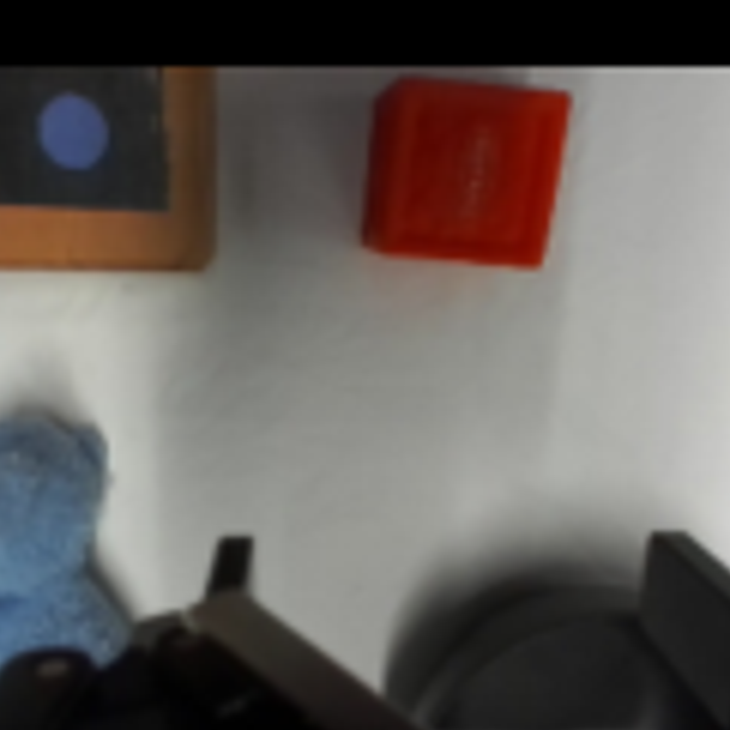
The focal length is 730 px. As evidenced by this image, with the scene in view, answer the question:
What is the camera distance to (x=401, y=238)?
25.1 centimetres

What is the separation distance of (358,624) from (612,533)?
0.403 ft

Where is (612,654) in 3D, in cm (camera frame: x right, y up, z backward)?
(11.7, -13.7, -34.2)

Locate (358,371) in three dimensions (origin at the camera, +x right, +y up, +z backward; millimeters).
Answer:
(-3, -3, -307)

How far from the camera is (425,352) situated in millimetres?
310

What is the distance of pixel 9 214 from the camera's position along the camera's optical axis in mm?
244

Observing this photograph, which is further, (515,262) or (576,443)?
(576,443)

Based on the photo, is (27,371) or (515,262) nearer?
(515,262)

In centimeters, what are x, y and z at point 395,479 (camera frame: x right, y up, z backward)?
(1.3, -5.0, -31.7)

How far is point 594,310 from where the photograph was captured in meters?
0.32

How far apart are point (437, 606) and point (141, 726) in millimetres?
254

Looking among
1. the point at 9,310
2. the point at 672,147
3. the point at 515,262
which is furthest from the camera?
the point at 672,147

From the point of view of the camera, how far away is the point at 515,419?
12.61 inches

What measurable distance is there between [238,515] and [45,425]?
0.09 meters

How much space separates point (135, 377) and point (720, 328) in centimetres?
24.7

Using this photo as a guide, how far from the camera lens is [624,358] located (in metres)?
0.32

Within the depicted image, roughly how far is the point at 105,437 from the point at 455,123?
179mm

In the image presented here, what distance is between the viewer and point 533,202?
25.6 cm

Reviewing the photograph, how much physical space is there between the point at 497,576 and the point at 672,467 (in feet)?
0.30

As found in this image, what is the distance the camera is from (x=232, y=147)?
28.6 centimetres

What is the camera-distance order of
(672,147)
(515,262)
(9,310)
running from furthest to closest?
1. (672,147)
2. (9,310)
3. (515,262)

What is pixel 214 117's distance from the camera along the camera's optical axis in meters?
0.27

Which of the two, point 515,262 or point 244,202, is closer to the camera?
point 515,262
